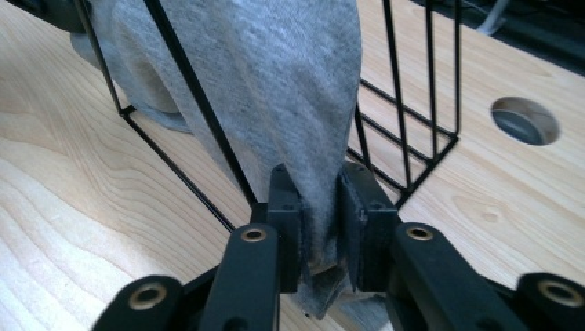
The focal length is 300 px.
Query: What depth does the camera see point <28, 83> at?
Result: roughly 24.0 cm
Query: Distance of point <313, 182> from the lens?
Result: roughly 8.6 cm
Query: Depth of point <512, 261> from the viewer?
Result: roughly 17.1 cm
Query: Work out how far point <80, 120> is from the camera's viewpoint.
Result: roughly 22.0 cm
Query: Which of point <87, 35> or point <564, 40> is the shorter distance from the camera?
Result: point <87, 35>
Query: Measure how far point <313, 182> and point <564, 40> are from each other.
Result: roughly 184.8 cm
